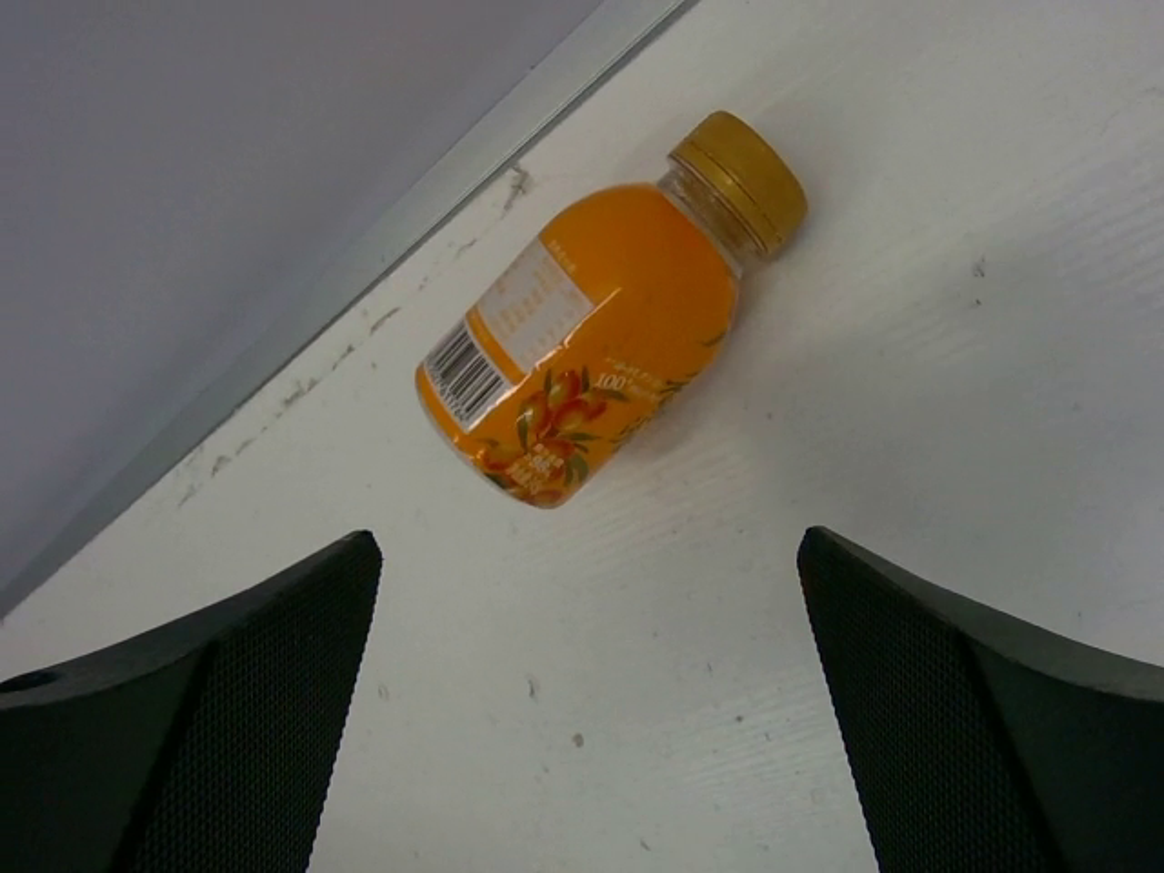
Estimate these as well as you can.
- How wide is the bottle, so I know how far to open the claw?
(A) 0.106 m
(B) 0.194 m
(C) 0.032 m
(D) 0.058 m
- (D) 0.058 m
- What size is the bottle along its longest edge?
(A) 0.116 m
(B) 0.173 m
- (A) 0.116 m
